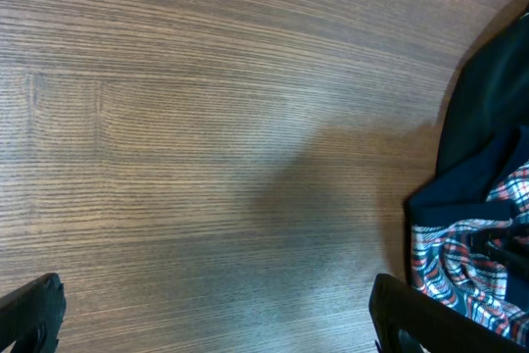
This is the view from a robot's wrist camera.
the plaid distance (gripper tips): 325mm
